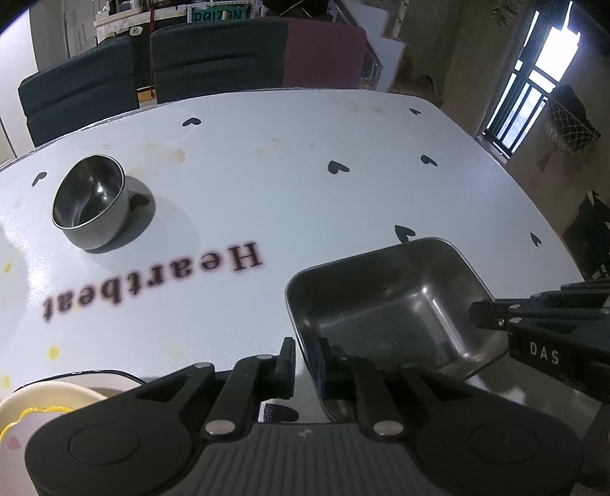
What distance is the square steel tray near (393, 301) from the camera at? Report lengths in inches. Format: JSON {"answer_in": 8}
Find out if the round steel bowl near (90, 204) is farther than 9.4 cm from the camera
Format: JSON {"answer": true}
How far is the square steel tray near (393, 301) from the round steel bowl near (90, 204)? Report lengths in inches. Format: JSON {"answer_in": 12}
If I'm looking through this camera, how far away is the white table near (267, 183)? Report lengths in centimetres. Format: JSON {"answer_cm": 29}
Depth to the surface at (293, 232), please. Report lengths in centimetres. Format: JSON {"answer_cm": 26}
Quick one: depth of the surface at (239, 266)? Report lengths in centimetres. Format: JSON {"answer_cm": 23}
